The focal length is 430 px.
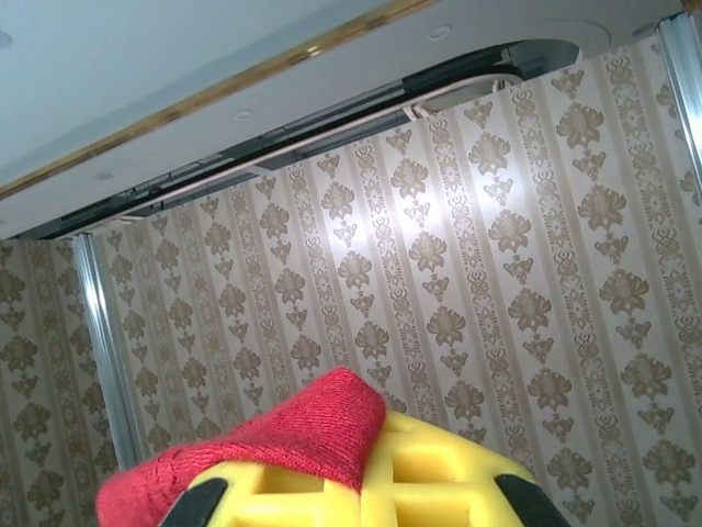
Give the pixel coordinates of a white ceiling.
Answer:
(166, 66)

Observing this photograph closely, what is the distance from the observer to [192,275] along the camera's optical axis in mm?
928

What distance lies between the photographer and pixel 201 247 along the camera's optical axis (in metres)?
0.917

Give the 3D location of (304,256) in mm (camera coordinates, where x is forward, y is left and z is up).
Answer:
(838, 97, 13)

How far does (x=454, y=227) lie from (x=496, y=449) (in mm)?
389

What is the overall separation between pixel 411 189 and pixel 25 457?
88.4 cm

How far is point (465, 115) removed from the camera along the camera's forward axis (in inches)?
28.60

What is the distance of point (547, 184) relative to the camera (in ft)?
2.259

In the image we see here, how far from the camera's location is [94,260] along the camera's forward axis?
100.6 centimetres

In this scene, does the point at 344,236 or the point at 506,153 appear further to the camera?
the point at 344,236

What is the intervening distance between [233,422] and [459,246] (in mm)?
600

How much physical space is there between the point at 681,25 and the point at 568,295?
0.414 metres

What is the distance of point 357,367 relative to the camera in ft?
2.666

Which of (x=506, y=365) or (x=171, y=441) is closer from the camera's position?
(x=506, y=365)

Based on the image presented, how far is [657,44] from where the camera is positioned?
0.632 meters

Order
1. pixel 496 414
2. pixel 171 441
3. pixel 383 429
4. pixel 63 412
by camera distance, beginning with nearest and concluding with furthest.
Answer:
pixel 383 429, pixel 496 414, pixel 63 412, pixel 171 441

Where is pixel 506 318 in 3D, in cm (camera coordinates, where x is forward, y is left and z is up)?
(71.9, -25.6, -9.4)

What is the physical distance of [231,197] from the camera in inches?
34.88
